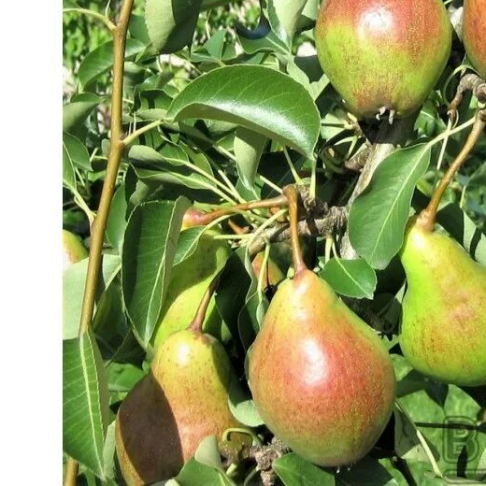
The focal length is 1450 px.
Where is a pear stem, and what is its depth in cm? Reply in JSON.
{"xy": [450, 175], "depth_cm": 61.4}
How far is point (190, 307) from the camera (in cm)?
67.9
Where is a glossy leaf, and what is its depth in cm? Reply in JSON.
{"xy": [252, 104], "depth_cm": 59.8}
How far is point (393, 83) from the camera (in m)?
0.60
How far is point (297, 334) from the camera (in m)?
0.60
